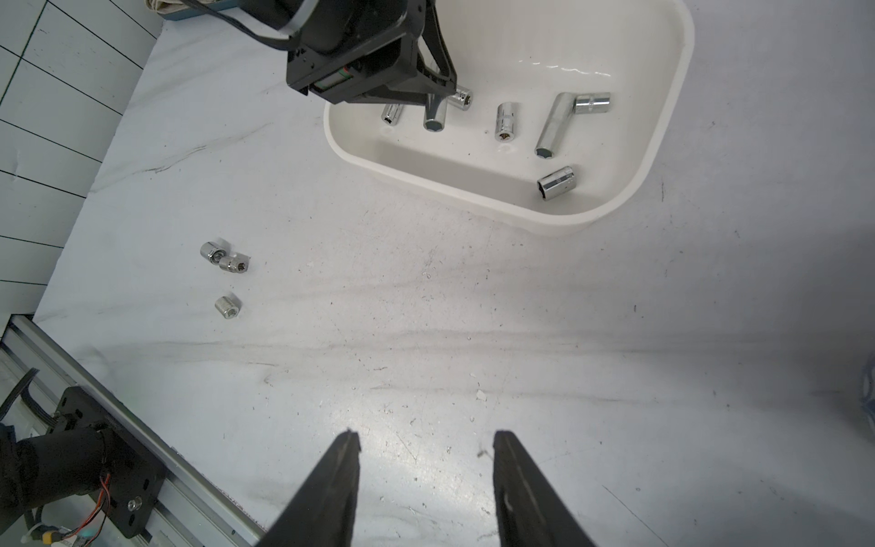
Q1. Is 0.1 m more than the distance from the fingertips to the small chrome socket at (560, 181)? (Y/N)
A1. N.

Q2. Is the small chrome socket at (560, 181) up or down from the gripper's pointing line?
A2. Up.

